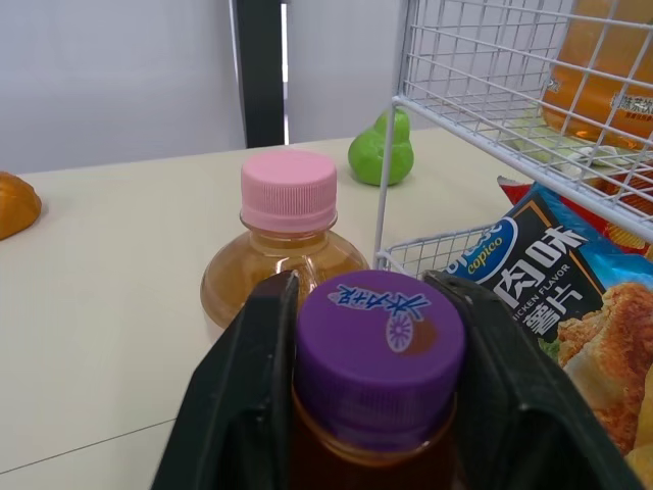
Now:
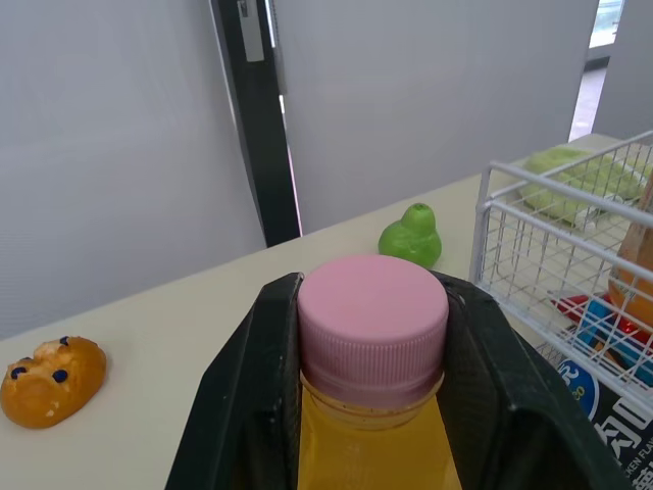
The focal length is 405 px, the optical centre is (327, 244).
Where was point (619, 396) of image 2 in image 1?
[536, 239]
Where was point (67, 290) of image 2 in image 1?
[34, 165]
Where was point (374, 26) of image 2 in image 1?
out of view
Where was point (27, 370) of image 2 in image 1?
out of view
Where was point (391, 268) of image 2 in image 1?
moved
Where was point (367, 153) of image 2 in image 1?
[367, 90]
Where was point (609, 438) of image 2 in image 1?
[514, 281]
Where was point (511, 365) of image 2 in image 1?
on the gripper
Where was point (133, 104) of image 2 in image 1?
out of view
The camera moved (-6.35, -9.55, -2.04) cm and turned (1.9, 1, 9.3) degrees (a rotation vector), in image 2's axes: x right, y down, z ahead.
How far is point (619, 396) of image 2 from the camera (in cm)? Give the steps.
Same point in image 1: (536, 239)
Lens distortion: small
With the camera's turn undone = (536, 239) rotated by (-1.9, -1, -9.3) degrees = (524, 220)
Disparity in y = 220 - 396 = -176 px
Pixels from centre = 220 - 244 = -24 px
Depth = (focal length * move down - pixels from centre * move ahead) / disparity = (405 * (-9.55) - (-24) * (-2.04)) / (-176) = (-3867.75 - 48.96) / (-176) = -3916.71 / (-176) = 22.3 cm
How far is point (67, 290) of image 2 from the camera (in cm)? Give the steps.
Same point in image 1: (34, 165)
Lens distortion: small
With the camera's turn undone = (34, 165) rotated by (-1.9, -1, -9.3) degrees = (16, 227)
Disparity in y = 227 - 290 = -63 px
Pixels from centre = 227 - 244 = -17 px
Depth = (focal length * move down - pixels from centre * move ahead) / disparity = (405 * (-9.55) - (-17) * (-2.04)) / (-63) = (-3867.75 - 34.68) / (-63) = -3902.43 / (-63) = 61.9 cm
